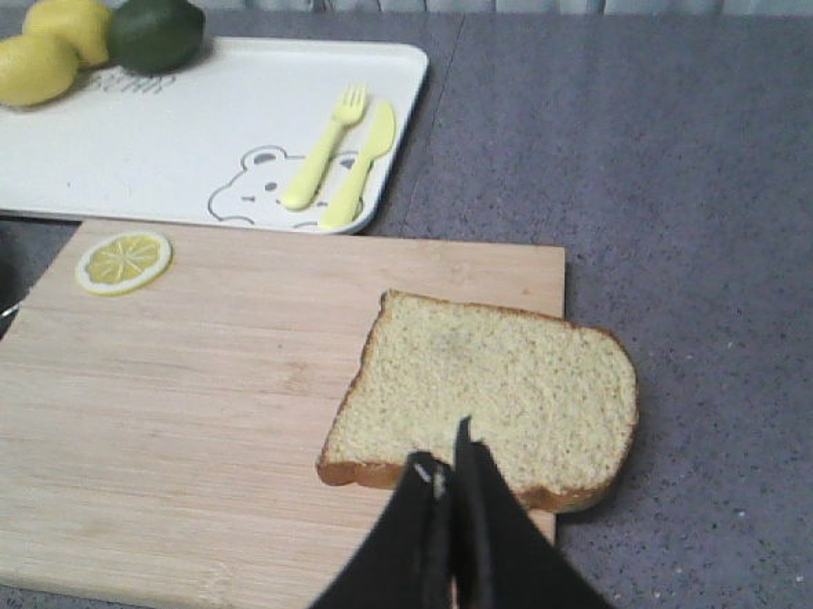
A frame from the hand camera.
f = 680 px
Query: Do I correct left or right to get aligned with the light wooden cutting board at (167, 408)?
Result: left
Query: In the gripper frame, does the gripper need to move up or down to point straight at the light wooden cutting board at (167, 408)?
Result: down
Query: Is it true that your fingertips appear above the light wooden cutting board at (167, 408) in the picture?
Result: no
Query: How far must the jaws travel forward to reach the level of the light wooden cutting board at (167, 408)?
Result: 22.2 cm
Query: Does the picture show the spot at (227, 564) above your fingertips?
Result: no
